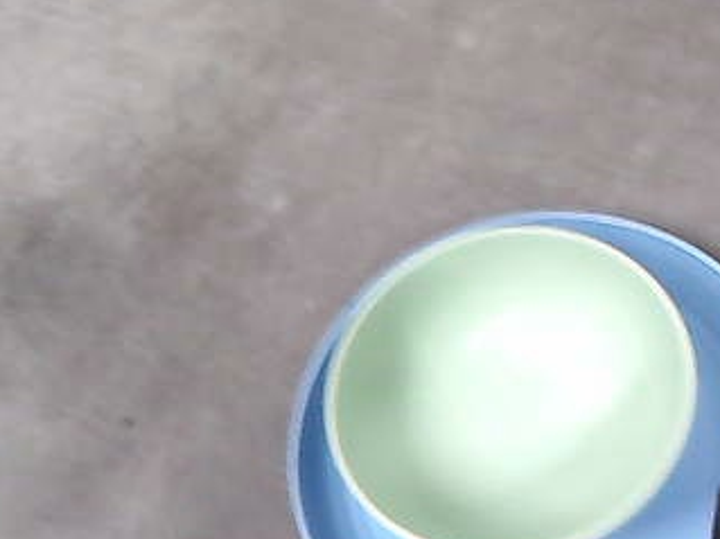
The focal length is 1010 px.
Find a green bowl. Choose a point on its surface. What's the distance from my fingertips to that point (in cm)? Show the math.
Where the fingertips would meet: at (349, 518), depth ≈ 12.3 cm
Green bowl: at (511, 389), depth ≈ 43.4 cm
Ahead = object depth − fingertip depth = 43.4 − 12.3 = 31.1 cm
Right of the fingertips ≈ 7.2 cm
Down from the fingertips ≈ 2.0 cm
Distance = √(ahead² + right² + down²) = √(31.1² + 7.2² + 2.0²) = 32.0 cm
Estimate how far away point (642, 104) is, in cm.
49.1
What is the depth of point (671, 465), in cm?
36.7
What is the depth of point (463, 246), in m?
0.43
